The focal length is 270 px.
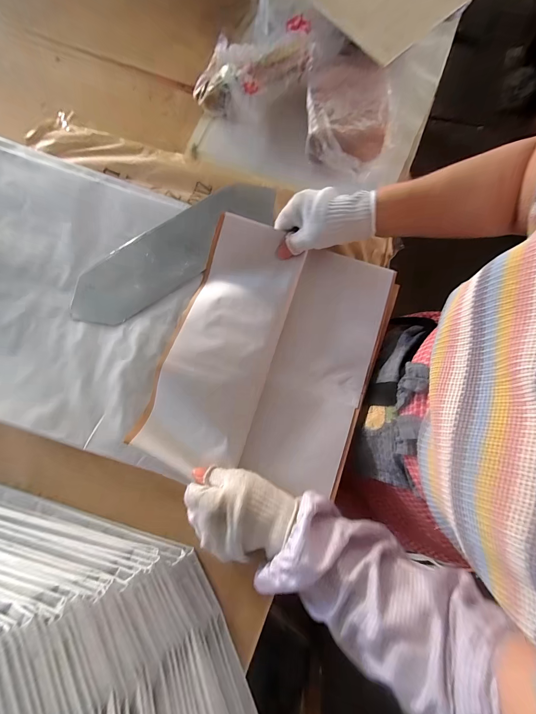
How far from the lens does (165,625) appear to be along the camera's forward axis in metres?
0.266

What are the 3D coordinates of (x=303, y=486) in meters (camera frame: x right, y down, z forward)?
(0.043, 0.157, 0.331)

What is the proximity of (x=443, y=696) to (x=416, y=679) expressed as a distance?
0.059 ft

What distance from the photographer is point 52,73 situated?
48.8 centimetres

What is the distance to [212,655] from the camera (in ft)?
0.950

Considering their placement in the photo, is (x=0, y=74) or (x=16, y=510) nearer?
(x=16, y=510)

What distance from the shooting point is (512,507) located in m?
0.178

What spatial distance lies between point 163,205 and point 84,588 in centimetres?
46.9

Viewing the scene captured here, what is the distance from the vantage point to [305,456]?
0.345 meters

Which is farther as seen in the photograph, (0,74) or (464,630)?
(0,74)

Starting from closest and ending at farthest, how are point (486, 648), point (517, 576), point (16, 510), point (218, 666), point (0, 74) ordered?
point (517, 576) → point (486, 648) → point (218, 666) → point (16, 510) → point (0, 74)

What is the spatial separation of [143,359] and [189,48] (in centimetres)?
65.4

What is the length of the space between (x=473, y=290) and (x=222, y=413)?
29.6cm

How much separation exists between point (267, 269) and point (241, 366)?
14.9 cm

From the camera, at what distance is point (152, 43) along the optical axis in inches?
21.57

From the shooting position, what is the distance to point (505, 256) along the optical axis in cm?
23.1

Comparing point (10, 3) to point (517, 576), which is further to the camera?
point (10, 3)

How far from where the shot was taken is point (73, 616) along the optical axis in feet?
0.732

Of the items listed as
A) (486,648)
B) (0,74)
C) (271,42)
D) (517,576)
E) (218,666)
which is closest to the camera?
(517,576)

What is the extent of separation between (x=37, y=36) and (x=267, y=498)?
2.914 ft

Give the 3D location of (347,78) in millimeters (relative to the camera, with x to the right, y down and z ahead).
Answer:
(119, -416, 405)

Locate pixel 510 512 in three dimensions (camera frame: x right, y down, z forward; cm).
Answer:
(15.9, 10.2, 17.8)

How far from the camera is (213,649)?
11.57 inches
